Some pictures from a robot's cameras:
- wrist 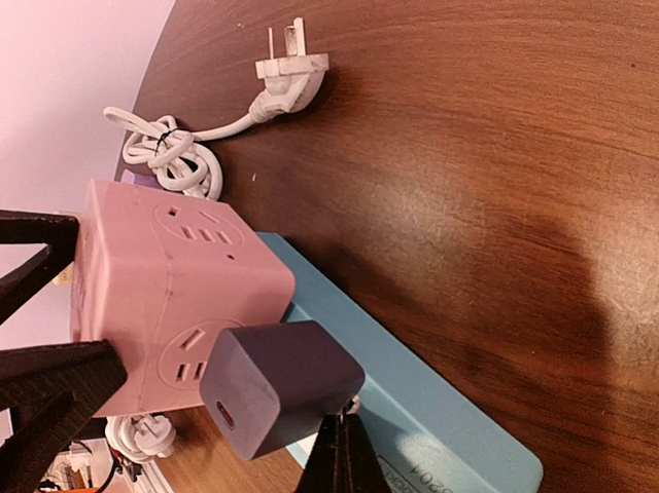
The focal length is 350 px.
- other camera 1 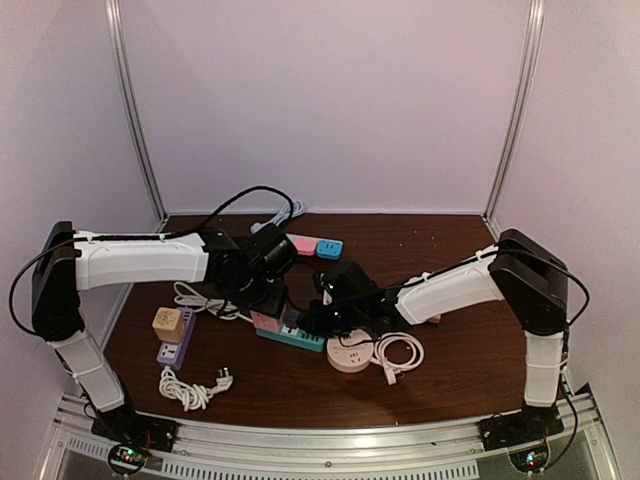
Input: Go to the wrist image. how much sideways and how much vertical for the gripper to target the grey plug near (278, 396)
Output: Go 1.4 centimeters left and 2.8 centimeters up.
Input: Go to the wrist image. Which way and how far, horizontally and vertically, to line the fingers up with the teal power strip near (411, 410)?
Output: Move the gripper 2.0 centimeters right and 1.0 centimeters up.
